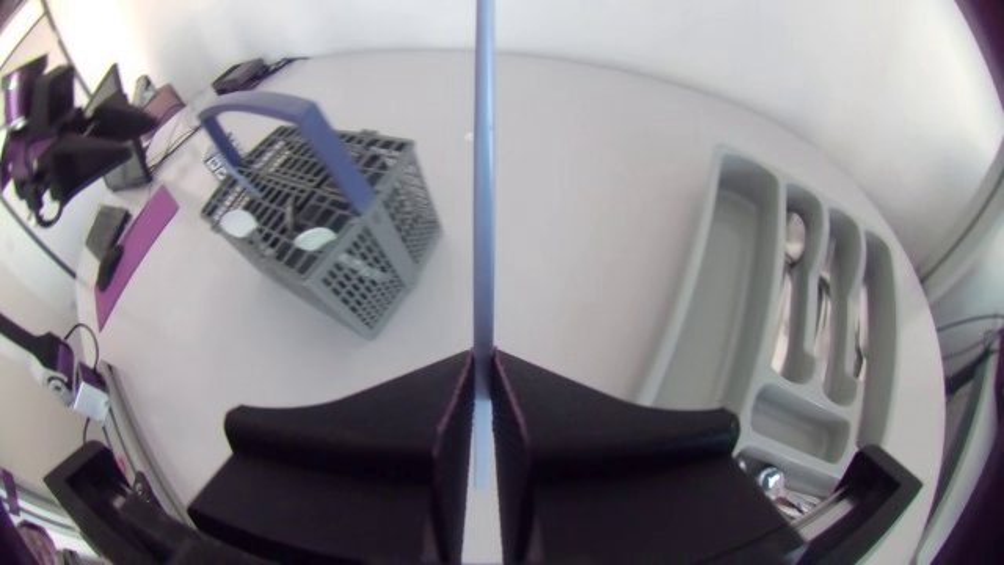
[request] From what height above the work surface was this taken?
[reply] 290 millimeters
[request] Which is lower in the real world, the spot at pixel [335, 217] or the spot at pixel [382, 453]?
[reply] The spot at pixel [335, 217]
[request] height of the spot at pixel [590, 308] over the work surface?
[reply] 0 millimeters
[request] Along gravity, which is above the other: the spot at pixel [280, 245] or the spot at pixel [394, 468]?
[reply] The spot at pixel [394, 468]
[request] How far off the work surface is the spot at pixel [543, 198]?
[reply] 0 millimeters
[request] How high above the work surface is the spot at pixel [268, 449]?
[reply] 247 millimeters
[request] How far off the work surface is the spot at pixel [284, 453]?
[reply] 247 millimeters
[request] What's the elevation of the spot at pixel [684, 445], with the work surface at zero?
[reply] 242 millimeters
